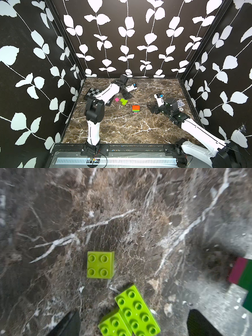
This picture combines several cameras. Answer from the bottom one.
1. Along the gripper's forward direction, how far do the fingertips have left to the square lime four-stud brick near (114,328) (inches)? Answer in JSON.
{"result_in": 2.0}
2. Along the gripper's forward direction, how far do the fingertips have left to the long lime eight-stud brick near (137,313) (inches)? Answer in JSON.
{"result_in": 2.5}
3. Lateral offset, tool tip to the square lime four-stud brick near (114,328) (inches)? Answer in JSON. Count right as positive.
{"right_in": -0.8}
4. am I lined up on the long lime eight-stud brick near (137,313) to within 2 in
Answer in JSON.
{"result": false}
